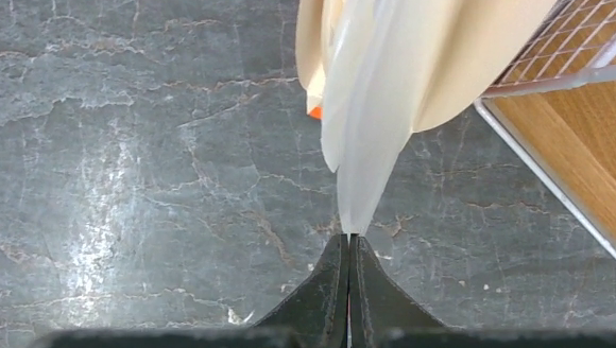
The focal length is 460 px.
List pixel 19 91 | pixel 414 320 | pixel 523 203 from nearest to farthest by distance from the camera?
pixel 414 320 → pixel 19 91 → pixel 523 203

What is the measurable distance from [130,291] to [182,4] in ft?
0.409

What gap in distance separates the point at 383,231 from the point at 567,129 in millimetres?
99

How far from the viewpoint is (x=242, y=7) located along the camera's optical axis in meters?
0.200

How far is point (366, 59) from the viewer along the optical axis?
12.2 centimetres

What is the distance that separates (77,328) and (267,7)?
162 millimetres

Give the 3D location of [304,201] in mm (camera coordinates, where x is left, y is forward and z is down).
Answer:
(1, 210, 12)

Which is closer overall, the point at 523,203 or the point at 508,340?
the point at 508,340

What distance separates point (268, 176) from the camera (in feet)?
0.680

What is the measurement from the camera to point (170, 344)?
0.034 m

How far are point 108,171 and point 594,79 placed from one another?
18.4cm

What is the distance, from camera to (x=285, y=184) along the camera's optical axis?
0.208m

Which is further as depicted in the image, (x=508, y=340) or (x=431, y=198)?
(x=431, y=198)

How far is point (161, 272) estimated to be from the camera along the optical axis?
208mm

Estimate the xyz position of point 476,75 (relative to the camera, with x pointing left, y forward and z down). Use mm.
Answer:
(-51, 134, -30)

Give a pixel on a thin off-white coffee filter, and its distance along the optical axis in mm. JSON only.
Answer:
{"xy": [365, 155], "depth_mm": 135}

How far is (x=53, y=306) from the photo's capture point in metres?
0.205

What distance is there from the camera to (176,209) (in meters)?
0.206
